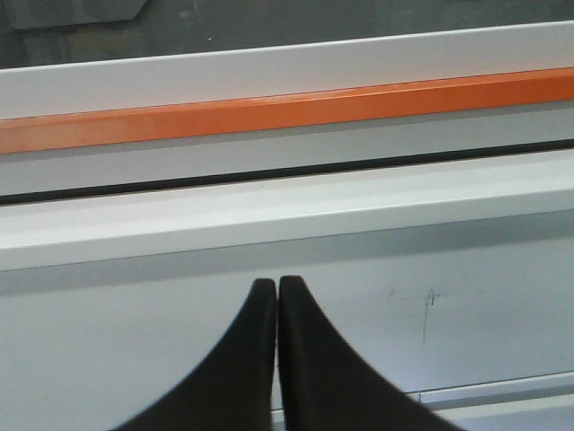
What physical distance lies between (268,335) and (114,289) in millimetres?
297

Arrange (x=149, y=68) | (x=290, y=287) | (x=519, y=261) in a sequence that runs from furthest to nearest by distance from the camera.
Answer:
(x=519, y=261)
(x=149, y=68)
(x=290, y=287)

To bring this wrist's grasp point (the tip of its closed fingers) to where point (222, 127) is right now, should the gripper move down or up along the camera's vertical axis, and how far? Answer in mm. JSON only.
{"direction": "up", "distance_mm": 81}

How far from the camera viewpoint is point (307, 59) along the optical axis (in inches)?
13.28

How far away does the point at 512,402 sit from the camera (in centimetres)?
42.7

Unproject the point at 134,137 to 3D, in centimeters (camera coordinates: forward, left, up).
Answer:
(33.1, 10.8, 4.3)

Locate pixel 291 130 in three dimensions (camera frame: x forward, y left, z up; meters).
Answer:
(0.354, -0.011, 0.052)

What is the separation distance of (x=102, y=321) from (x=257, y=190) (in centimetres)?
16.7

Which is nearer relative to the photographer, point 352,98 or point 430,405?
point 352,98

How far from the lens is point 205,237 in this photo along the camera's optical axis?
326 millimetres

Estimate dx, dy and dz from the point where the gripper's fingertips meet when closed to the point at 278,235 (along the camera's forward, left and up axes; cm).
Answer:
(21.1, 0.0, 0.0)

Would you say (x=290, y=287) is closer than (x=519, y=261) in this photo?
Yes

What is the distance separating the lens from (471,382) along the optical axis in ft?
1.376

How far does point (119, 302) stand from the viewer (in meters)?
0.356

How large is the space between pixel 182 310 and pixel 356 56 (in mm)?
245

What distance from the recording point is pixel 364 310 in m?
0.378

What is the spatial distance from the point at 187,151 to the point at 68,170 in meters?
0.098

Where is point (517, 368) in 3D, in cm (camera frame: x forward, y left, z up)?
(41.8, -22.5, -16.3)

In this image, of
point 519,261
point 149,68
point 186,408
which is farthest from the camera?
point 519,261

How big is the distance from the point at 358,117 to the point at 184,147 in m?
0.140

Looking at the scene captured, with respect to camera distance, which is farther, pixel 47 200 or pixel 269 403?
pixel 47 200

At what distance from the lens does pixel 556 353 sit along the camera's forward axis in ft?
1.360

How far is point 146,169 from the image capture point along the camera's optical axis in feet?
1.187

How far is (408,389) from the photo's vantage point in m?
0.416

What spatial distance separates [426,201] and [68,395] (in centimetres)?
35.2

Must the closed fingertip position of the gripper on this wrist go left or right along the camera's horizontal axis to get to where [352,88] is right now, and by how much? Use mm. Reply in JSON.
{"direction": "right", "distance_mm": 59}

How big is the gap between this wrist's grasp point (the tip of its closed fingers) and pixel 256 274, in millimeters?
236
